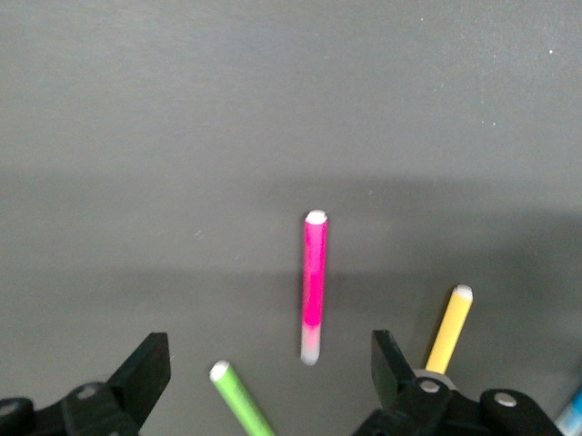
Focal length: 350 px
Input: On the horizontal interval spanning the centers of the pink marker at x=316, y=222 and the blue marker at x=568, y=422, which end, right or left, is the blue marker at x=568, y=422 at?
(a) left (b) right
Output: (b)
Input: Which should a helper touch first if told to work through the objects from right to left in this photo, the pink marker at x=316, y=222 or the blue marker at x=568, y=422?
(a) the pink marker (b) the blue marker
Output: (b)
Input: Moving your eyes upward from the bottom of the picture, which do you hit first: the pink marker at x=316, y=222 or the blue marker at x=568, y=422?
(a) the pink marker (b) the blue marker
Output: (b)
